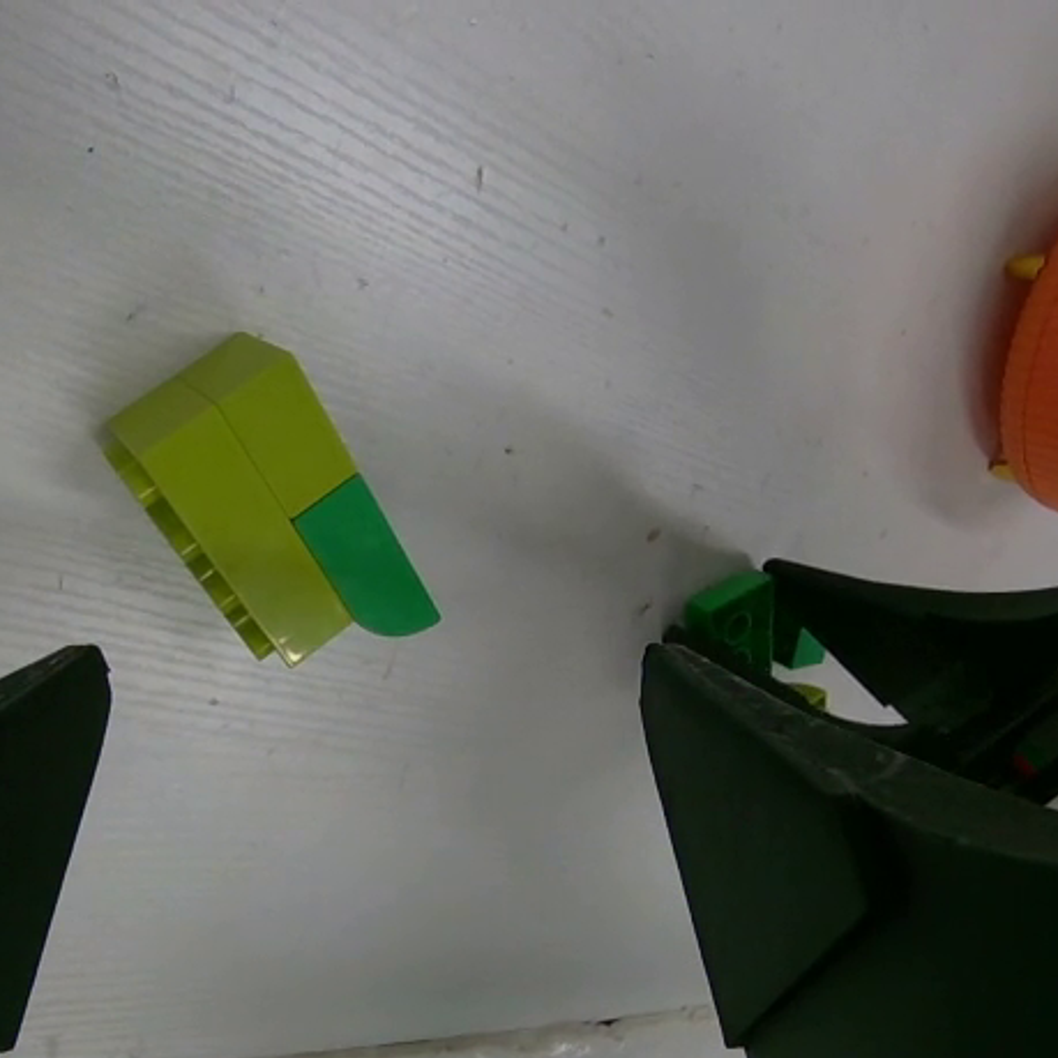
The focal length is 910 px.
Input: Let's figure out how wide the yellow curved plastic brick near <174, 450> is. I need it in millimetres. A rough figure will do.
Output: 23 mm
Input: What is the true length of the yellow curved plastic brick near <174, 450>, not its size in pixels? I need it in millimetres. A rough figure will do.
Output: 68 mm
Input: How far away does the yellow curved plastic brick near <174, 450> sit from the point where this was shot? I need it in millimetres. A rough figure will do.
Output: 181 mm
